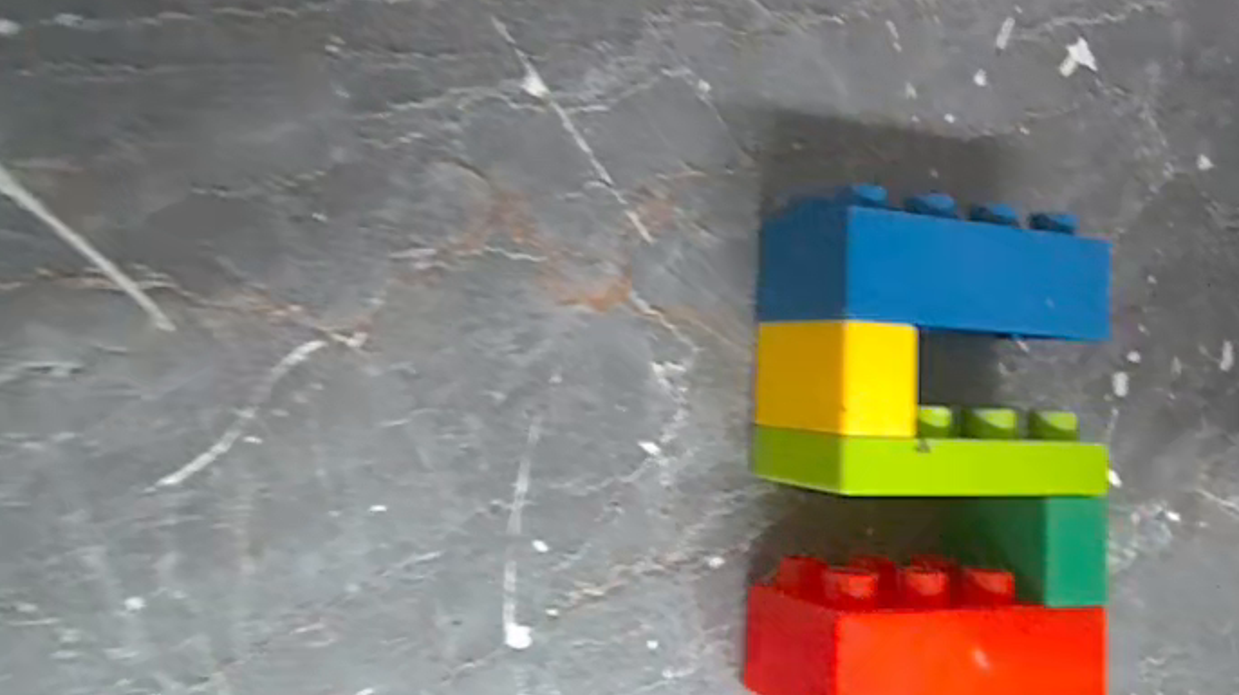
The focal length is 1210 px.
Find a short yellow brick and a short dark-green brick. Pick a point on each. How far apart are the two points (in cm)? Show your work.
Short yellow brick: pixel (833, 374), depth: about 21.7 cm
Short dark-green brick: pixel (1052, 544), depth: about 23.0 cm
Gap in the image plane: about 5.4 cm
Depth gap = 23.0 - 21.7 = 1.3 cm
Distance = sqrt(gap in the image plane^2 + depth gap^2) = sqrt(5.4^2 + 1.3^2) = 5.6 cm
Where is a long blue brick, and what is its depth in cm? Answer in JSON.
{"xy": [932, 275], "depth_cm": 22.3}
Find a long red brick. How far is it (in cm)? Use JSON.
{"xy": [925, 665], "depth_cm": 21.6}
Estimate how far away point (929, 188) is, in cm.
26.4
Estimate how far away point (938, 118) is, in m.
0.267
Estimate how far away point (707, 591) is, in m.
0.233
